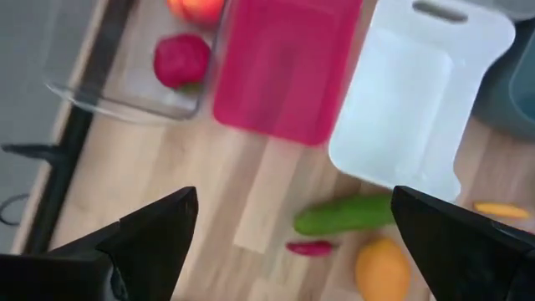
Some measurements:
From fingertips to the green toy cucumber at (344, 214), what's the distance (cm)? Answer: around 21.6 centimetres
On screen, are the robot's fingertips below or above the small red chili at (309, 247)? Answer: above
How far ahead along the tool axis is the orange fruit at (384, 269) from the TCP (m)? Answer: around 0.140 metres
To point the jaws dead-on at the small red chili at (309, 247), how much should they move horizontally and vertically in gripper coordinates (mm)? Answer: right 38 millimetres and down 169 millimetres
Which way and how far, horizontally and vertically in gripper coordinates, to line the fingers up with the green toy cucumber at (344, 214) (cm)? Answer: right 7.4 centimetres and down 11.4 centimetres
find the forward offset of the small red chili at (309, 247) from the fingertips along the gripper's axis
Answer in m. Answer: around 0.179 metres
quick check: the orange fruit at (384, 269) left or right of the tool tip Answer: right
